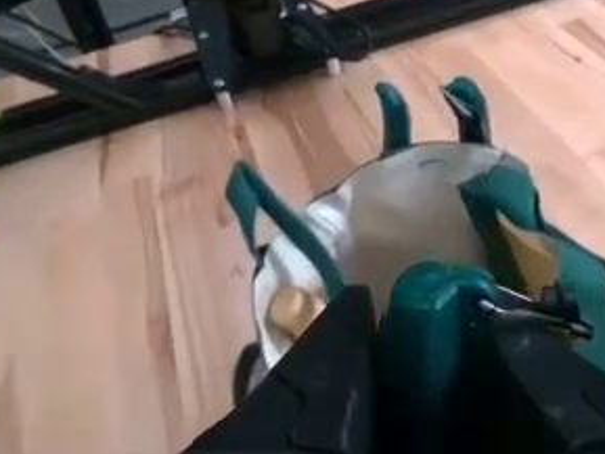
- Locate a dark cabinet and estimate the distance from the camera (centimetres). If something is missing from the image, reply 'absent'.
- absent
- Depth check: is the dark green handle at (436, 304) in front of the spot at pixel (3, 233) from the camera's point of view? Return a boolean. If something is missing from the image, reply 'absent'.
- true
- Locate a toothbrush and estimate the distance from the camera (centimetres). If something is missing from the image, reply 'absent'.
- absent
